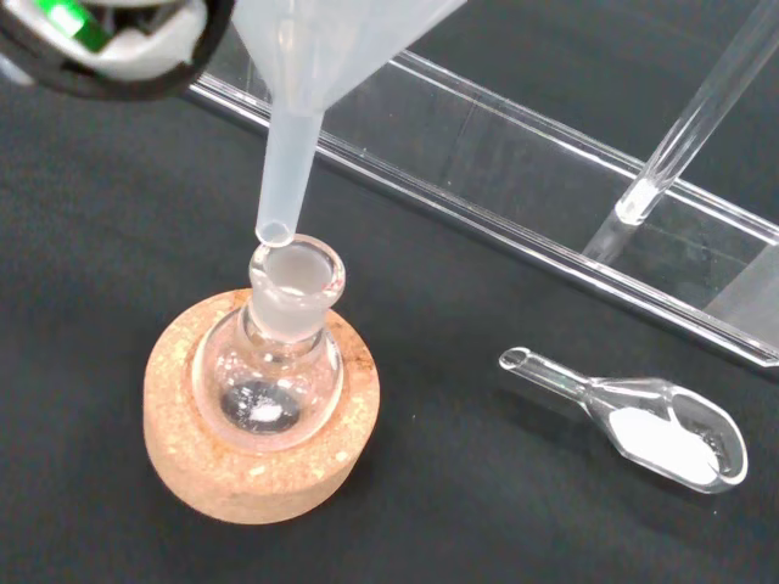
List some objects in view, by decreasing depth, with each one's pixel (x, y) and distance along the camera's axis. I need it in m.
1. white powder: [650, 438]; 0.307 m
2. glass weighing scoop: [665, 427]; 0.307 m
3. clear glass tube: [757, 39]; 0.303 m
4. white powder: [265, 410]; 0.240 m
5. clear glass flask: [268, 376]; 0.234 m
6. cork ring stand: [219, 479]; 0.231 m

